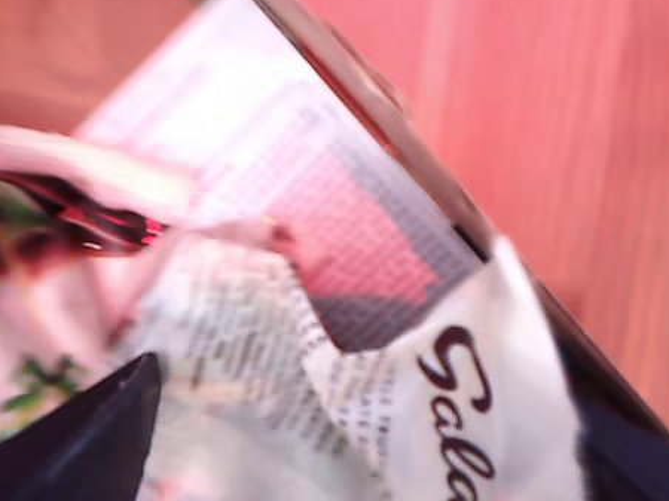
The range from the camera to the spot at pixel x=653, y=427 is 0.168 meters.
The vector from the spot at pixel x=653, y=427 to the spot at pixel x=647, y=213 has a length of 0.051 meters.
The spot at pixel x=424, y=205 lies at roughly 0.162 meters from the camera.
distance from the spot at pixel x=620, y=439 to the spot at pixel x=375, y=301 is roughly 0.078 meters
